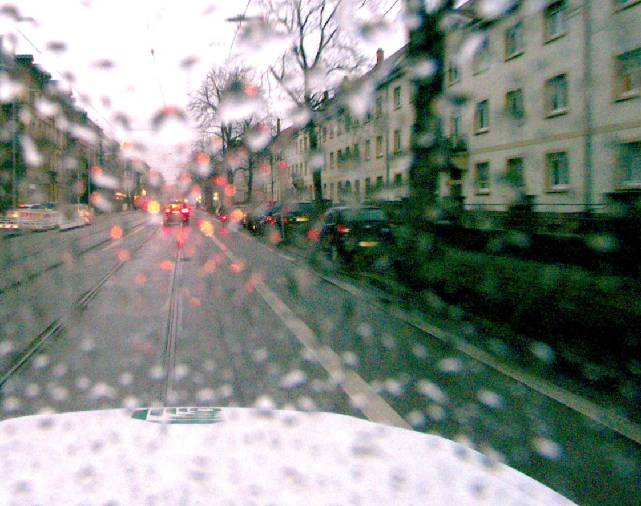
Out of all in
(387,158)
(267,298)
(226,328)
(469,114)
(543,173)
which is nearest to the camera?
(226,328)

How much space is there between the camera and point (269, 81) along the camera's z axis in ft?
76.9

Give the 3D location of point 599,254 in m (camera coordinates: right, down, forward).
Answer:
(5.57, -0.07, 13.80)

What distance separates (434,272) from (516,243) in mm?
7453

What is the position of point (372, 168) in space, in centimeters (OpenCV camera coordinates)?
(363, -668, 4577)

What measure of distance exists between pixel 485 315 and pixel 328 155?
5144 centimetres

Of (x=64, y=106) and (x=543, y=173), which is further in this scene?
(x=64, y=106)

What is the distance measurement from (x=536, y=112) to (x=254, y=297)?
2052 cm

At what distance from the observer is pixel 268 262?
15.4 metres

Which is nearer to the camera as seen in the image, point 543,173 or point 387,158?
point 543,173

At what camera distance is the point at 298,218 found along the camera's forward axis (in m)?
23.3

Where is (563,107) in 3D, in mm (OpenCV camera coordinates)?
(9061, -5774, 24713)

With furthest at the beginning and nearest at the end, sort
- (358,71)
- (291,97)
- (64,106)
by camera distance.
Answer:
(64,106) > (291,97) > (358,71)

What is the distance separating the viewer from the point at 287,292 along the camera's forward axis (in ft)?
33.3

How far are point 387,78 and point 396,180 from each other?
2303cm

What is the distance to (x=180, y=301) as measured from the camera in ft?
28.2

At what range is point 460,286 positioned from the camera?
886cm

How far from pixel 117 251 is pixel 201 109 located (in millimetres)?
34320

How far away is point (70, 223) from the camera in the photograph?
31.0 meters

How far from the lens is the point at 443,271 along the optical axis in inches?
386

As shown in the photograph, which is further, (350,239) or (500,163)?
(500,163)

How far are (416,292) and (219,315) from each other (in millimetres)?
3899

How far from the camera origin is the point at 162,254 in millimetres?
15873
